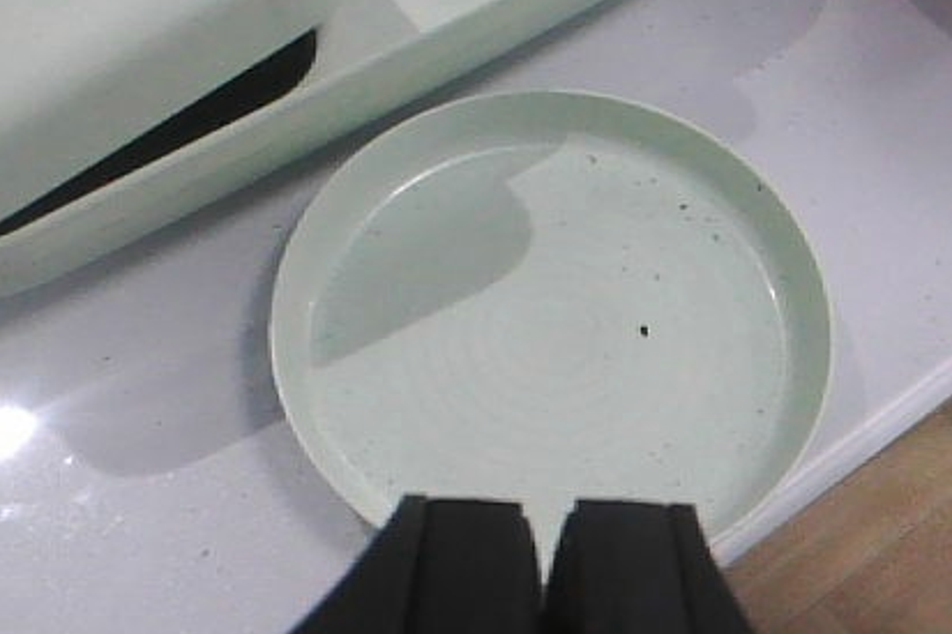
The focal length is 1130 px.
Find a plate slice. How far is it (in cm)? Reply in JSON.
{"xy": [545, 300], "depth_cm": 39.2}
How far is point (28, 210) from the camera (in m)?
0.334
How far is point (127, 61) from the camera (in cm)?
31.3
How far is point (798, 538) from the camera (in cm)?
117.6
